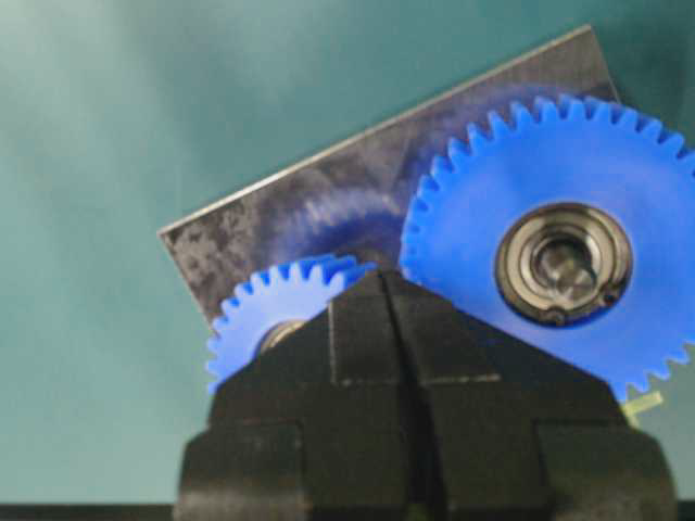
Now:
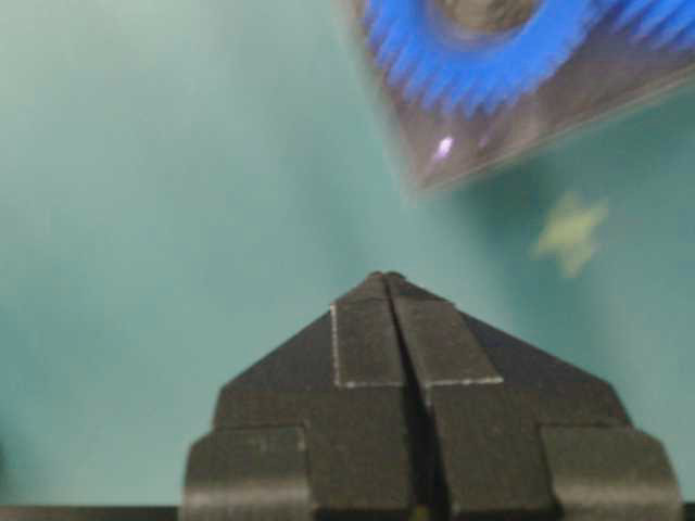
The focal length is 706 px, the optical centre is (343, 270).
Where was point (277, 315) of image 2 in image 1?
out of view
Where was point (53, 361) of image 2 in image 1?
out of view
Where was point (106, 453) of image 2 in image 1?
out of view
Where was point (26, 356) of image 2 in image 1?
out of view
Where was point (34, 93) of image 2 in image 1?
out of view
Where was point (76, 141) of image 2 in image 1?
out of view
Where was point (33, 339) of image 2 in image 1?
out of view
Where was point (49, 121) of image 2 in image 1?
out of view
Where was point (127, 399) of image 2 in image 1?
out of view
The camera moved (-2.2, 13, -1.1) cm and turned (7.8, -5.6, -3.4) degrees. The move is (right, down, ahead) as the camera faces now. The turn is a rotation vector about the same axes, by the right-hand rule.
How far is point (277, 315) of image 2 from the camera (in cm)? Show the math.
In image 1: out of view, so can't triangulate
Depth by eye ≈ 29.4 cm
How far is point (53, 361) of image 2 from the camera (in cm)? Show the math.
In image 1: out of view, so can't triangulate
Depth by eye ≈ 31.7 cm
